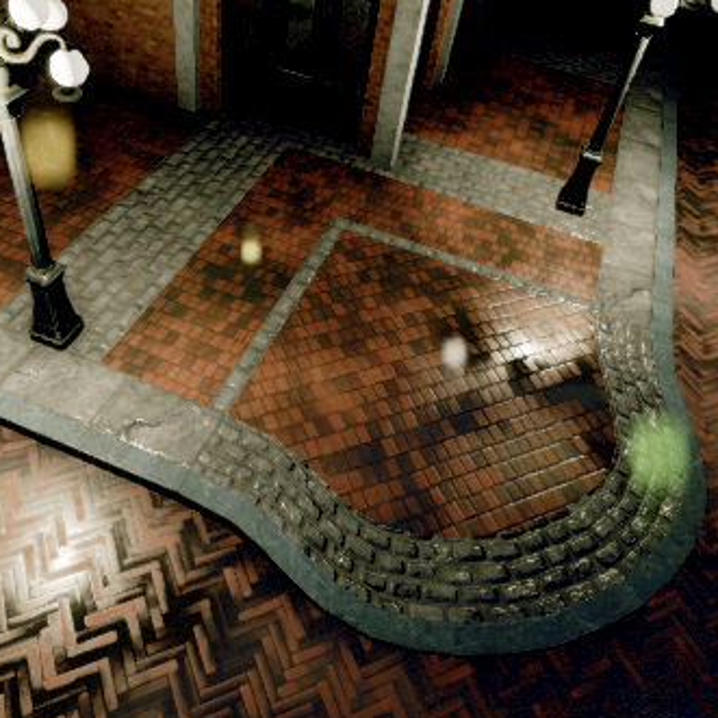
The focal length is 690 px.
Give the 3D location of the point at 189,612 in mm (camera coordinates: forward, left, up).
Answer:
(5418, 1290, -1892)

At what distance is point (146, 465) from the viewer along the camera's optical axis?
5980 millimetres

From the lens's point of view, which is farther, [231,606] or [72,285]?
[72,285]

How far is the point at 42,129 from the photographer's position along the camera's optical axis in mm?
9011

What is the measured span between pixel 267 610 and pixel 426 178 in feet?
20.1

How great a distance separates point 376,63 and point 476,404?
15.0 feet

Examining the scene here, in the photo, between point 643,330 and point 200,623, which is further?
point 643,330

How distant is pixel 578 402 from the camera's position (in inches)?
287

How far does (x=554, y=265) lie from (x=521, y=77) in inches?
204

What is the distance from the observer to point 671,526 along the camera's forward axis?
649 centimetres

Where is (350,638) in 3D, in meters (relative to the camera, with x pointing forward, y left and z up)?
(5.48, 0.08, -2.09)

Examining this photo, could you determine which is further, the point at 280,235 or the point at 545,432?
the point at 280,235

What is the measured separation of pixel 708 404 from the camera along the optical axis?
7611 mm

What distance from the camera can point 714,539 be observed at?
21.4 feet

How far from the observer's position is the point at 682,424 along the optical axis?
725cm

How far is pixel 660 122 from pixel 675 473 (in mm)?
7178

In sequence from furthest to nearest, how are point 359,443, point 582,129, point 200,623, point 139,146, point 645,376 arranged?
point 582,129 > point 139,146 > point 645,376 > point 359,443 > point 200,623

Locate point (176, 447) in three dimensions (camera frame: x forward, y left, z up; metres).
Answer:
(6.15, 1.61, -0.76)

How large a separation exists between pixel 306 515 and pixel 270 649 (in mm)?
1072

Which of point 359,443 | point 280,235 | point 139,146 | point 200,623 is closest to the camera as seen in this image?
point 200,623

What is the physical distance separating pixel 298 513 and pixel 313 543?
0.28 metres

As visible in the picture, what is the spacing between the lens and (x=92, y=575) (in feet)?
18.0

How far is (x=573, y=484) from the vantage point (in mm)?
6669
